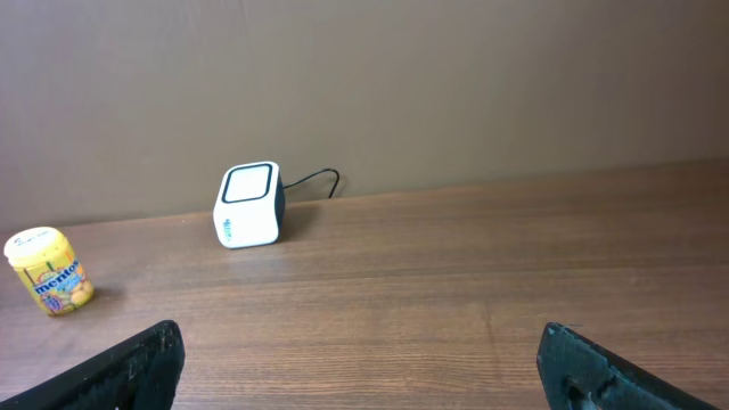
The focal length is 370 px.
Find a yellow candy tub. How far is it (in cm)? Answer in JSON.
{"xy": [48, 271], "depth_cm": 42.6}
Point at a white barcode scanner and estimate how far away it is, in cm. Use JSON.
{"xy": [247, 205], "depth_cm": 51.6}
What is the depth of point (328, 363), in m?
0.323
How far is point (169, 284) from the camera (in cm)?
47.6
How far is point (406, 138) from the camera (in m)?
0.604
